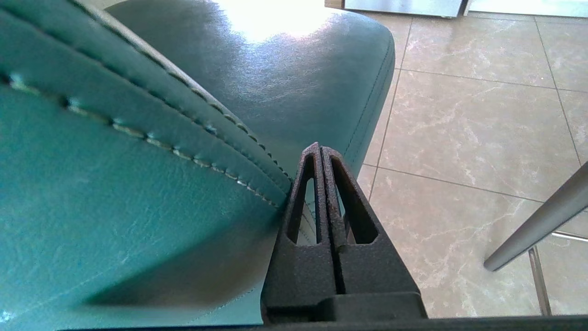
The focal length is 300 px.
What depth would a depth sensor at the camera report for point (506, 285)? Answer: 73 cm
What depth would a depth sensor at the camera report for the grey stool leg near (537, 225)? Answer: 57 cm
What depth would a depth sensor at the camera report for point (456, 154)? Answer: 101 cm
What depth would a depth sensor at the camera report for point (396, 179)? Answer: 96 cm
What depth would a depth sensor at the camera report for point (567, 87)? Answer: 120 cm
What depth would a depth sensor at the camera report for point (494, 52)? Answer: 139 cm
